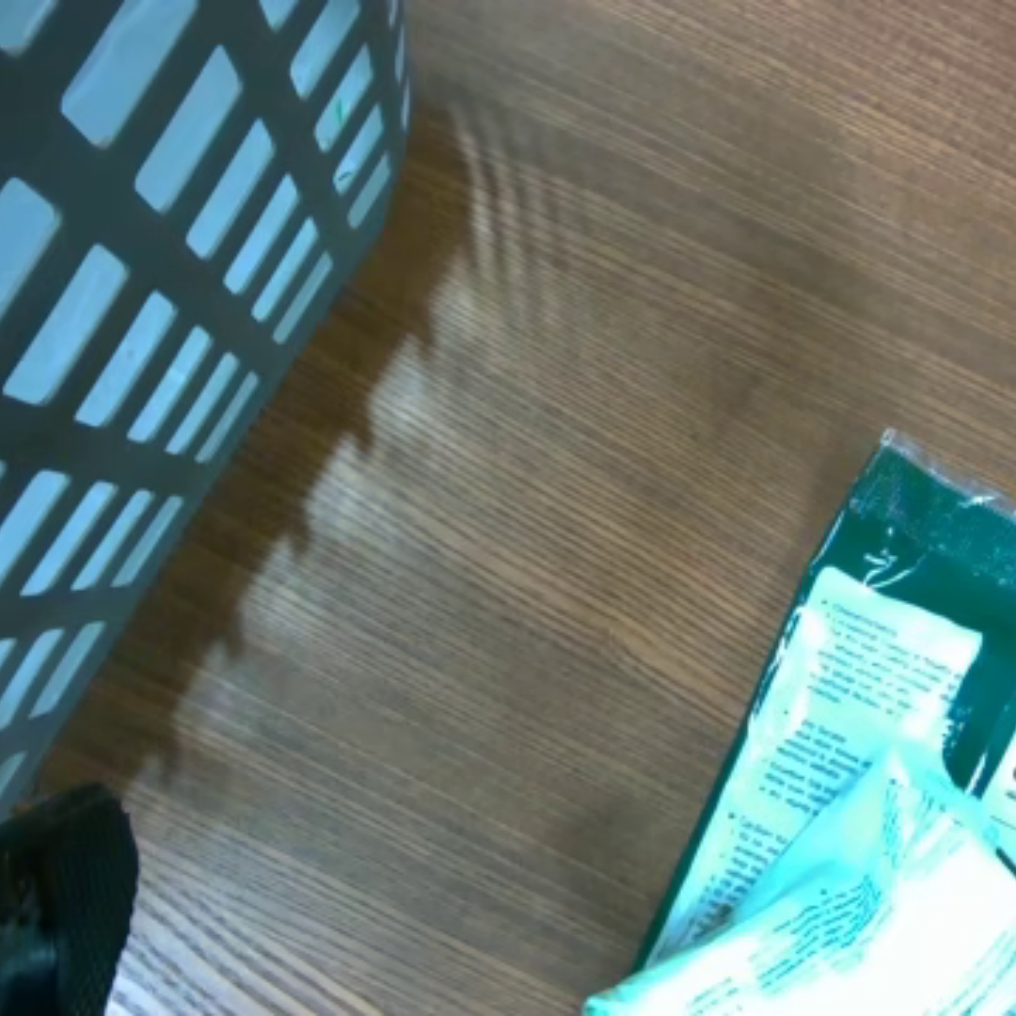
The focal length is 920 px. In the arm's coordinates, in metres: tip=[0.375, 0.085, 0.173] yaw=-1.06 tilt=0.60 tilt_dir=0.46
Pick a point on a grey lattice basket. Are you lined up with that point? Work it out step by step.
Grey lattice basket: at (49, 196)
Where the gripper would land if it went straight down: (586, 706)
Gap right in the image ≈ -0.074 m
Gap up in the image ≈ 0.077 m
Image right, in the arm's axes = (cos(yaw), sin(yaw)) = (cos(-1.06), sin(-1.06)) = (0.489, -0.872)
Image up, in the arm's axes = (-sin(yaw), cos(yaw)) = (0.872, 0.489)
Move = gap right × image right + gap up × image up = -0.074 × (0.489, -0.872) + 0.077 × (0.872, 0.489) = (0.031, 0.102) m
New position = tip + move = (0.375, 0.085) + (0.031, 0.102) = (0.406, 0.187) m
Length of the move = √(0.031² + 0.102²) = 0.107 m
Lined up (within 0.02 m)? 0.107 ≥ 0.02, so no
